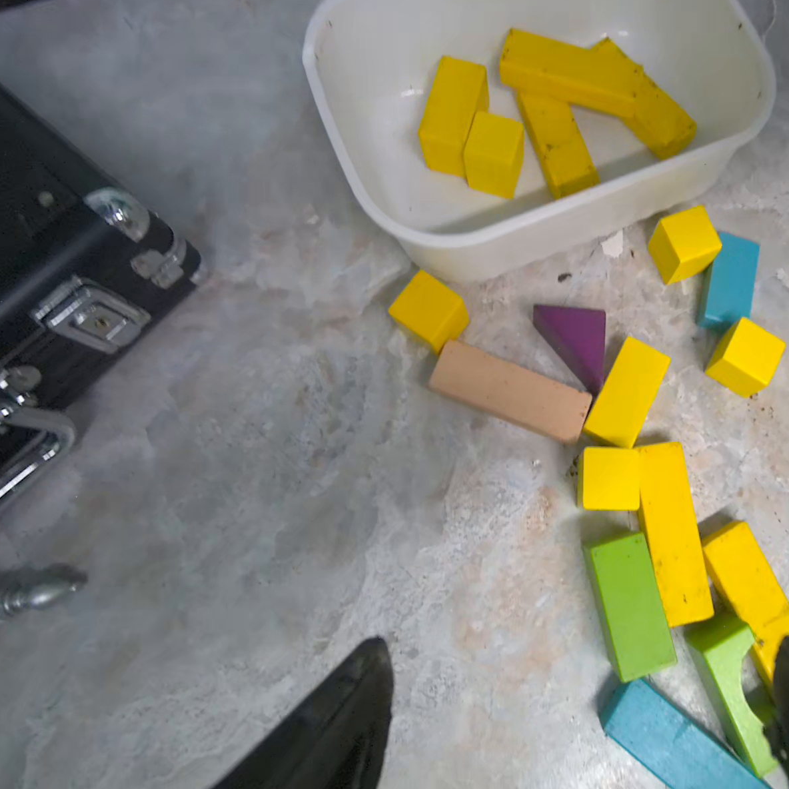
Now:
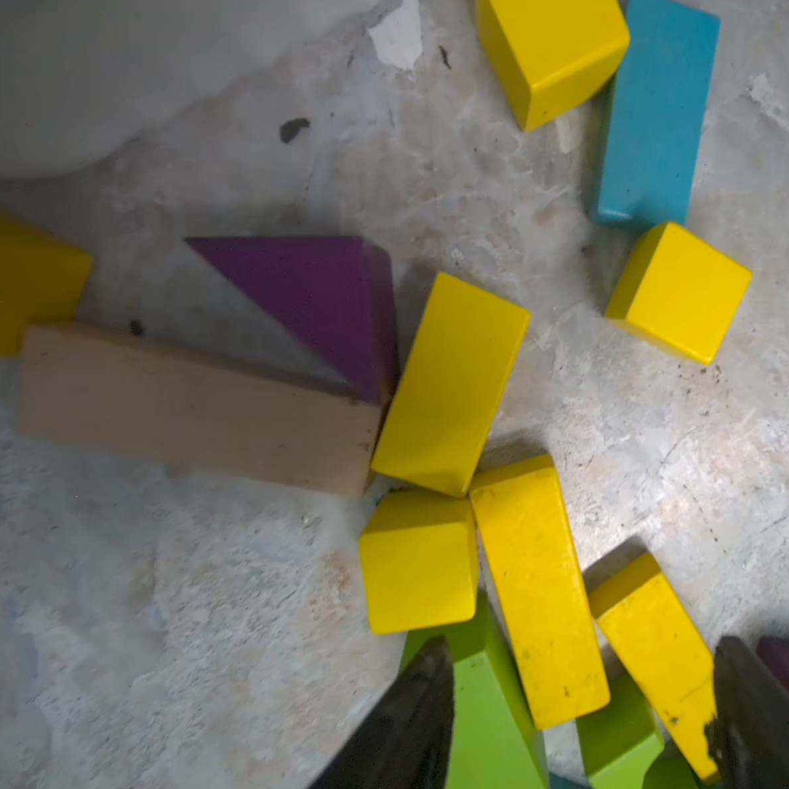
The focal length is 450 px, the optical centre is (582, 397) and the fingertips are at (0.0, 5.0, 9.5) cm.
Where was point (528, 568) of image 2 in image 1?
[664, 502]
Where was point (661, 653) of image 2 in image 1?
[748, 582]
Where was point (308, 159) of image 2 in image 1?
[567, 288]
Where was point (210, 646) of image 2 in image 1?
[466, 535]
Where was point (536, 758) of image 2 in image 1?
[667, 635]
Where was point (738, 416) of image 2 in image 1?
[786, 439]
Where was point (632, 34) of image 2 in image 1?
[722, 245]
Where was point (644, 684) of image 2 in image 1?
[737, 605]
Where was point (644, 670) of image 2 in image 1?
[737, 594]
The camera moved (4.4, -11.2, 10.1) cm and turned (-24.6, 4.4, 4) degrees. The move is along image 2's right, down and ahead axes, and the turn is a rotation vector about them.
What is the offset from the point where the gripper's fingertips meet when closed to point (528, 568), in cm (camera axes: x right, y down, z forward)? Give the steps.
Match in image 1: (664, 502)
Lens distortion: small
With the camera's turn undone = (664, 502) rotated by (24.6, -4.4, -4) degrees = (628, 301)
Disparity in y = 301 - 568 = -267 px
Pixels from centre = 301 - 397 = -96 px
Depth = (focal length · move down - pixels from centre · move ahead) / disparity = (450 · (-11.2) - (-96) · 10.1) / (-267) = (-5040 - (-969.6)) / (-267) = -4070.4 / (-267) = 15.2 cm
Right of the camera ≈ -1.8 cm
Down from the camera ≈ 5.4 cm
From the fingertips = (right, down, depth) - fingertips = (-1.8, 5.4, 15.2) - (0.0, 5.0, 9.5) = (-1.8, 0.4, 5.7) cm
Is that point where the fingertips would close? no
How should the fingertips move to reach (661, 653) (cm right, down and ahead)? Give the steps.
Match in image 1: (748, 582)
Lens distortion: small
With the camera's turn undone = (748, 582) rotated by (24.6, -4.4, -4) degrees = (704, 368)
Disparity in y = 368 - 653 = -285 px
Pixels from centre = 368 - 397 = -29 px
Depth = (focal length · move down - pixels from centre · move ahead) / disparity = (450 · (-11.2) - (-29) · 10.1) / (-285) = (-5040 - (-292.9)) / (-285) = -4747.1 / (-285) = 16.7 cm
Right of the camera ≈ 2.9 cm
Down from the camera ≈ 8.9 cm
From the fingertips = (right, down, depth) - fingertips = (2.9, 8.9, 16.7) - (0.0, 5.0, 9.5) = (2.9, 3.9, 7.2) cm
Is that point where the fingertips would close? no
